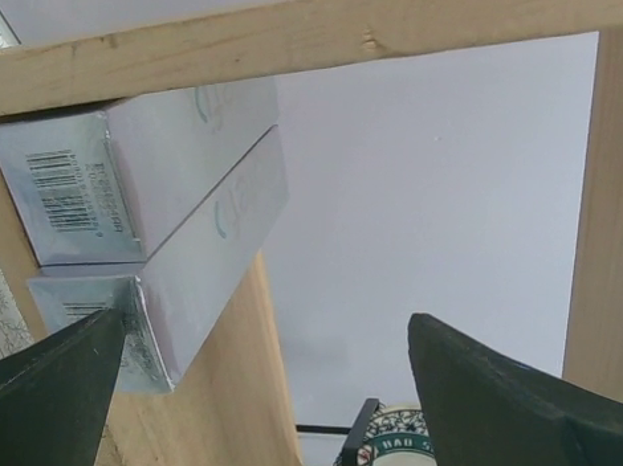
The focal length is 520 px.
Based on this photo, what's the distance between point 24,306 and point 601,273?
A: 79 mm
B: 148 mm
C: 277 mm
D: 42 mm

C

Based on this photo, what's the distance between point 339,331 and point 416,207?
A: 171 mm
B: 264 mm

B

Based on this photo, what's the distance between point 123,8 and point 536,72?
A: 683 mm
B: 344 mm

B

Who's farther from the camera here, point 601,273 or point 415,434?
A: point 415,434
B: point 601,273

A

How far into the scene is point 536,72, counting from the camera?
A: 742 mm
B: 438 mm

B

